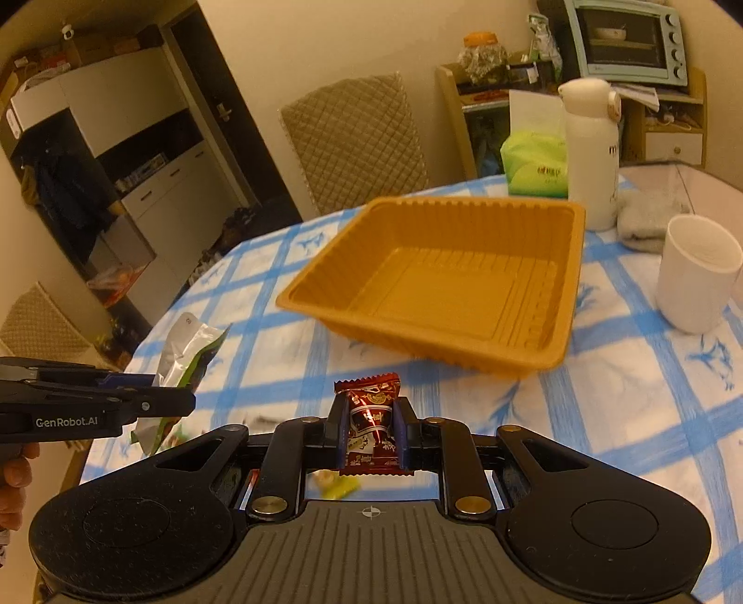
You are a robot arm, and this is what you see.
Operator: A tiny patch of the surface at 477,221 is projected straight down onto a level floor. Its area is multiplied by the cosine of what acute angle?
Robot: Roughly 76 deg.
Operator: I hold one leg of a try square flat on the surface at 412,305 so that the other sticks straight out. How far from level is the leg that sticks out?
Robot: Roughly 89 deg.
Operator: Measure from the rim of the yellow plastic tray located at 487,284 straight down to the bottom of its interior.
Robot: Roughly 6.5 cm.
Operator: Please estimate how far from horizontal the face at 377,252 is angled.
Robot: Roughly 73 deg.
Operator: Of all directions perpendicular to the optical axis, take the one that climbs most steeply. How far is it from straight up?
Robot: Roughly 38 deg.
